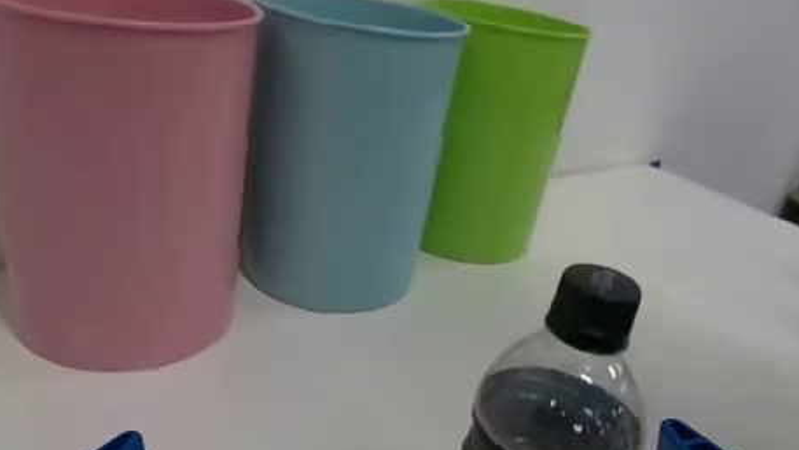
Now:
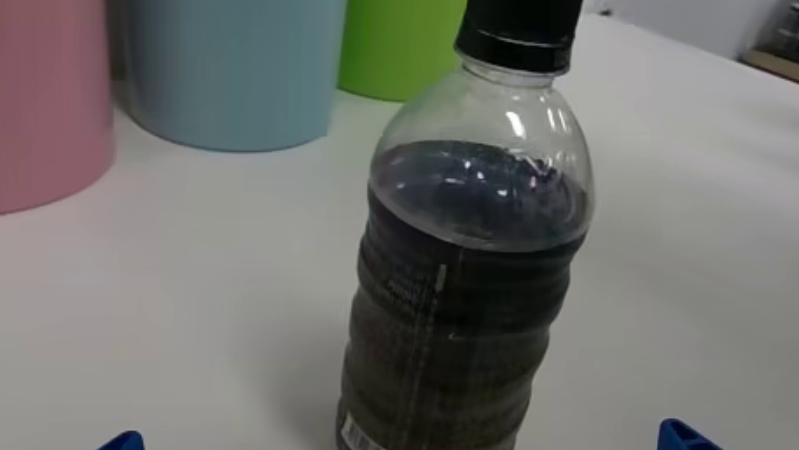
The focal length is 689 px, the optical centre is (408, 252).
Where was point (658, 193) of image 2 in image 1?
[703, 361]
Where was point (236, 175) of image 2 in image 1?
[334, 335]
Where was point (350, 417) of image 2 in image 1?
out of view
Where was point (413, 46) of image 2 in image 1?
[485, 216]
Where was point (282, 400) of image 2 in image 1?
out of view
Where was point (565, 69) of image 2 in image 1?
[625, 347]
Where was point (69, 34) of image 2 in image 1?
[218, 228]
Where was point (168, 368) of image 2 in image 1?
out of view
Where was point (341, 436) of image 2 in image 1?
out of view
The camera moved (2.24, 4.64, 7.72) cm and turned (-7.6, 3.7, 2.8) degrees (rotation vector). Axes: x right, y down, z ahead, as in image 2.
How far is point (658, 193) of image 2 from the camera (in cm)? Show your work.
Match in image 1: (703, 361)
Lens distortion: small
Corrected for the turn = (703, 361) rotated by (7.6, -3.7, -2.8) degrees = (651, 254)
Parallax in y = 254 - 193 = 61 px
Pixels from centre = 254 - 252 = 2 px
Depth = (focal length × move down - pixels from centre × move ahead) / parallax = (689 × 4.64 - 2 × 7.72) / 61 = (3196.96 - 15.44) / 61 = 3181.52 / 61 = 52.2 cm
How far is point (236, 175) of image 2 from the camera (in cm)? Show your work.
Match in image 1: (334, 335)
Lens distortion: small
Corrected for the turn = (334, 335) rotated by (7.6, -3.7, -2.8) degrees = (291, 248)
Parallax in y = 248 - 175 = 73 px
Pixels from centre = 248 - 252 = -4 px
Depth = (focal length × move down - pixels from centre × move ahead) / parallax = (689 × 4.64 - (-4) × 7.72) / 73 = (3196.96 - (-30.88)) / 73 = 3227.84 / 73 = 44.2 cm
